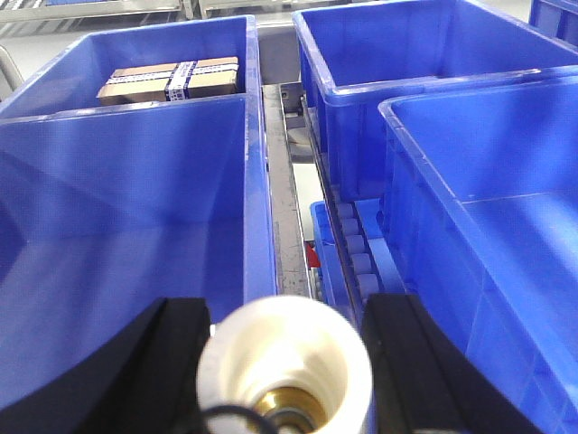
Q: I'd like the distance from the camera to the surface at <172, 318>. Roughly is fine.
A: Looks like 10 cm.
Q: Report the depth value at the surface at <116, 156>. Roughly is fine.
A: Its depth is about 54 cm.
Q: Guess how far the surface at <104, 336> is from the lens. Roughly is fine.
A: Roughly 46 cm.
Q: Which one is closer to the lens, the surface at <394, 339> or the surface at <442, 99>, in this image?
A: The surface at <394, 339> is closest.
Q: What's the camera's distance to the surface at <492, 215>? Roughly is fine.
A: It's roughly 58 cm from the lens.
